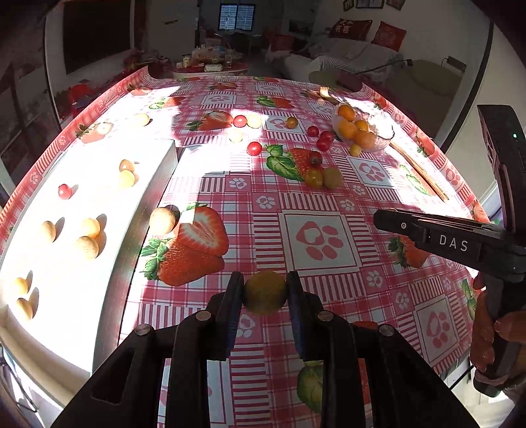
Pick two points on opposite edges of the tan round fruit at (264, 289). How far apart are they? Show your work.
Real span ≈ 2.6 cm
Opposite edges: (264, 270), (264, 315)
Span in pixels = 315 − 270 = 45 px
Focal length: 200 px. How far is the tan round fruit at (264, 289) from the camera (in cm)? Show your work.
Depth = focal length × real span ÷ span in pixels = 200 × 2.6 ÷ 45 = 11.6 cm
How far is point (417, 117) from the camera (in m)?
0.851
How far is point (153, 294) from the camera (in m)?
0.138
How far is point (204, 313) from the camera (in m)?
0.075
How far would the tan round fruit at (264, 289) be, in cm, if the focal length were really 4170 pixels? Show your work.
Depth = focal length × real span ÷ span in pixels = 4170 × 2.6 ÷ 45 = 240.9 cm
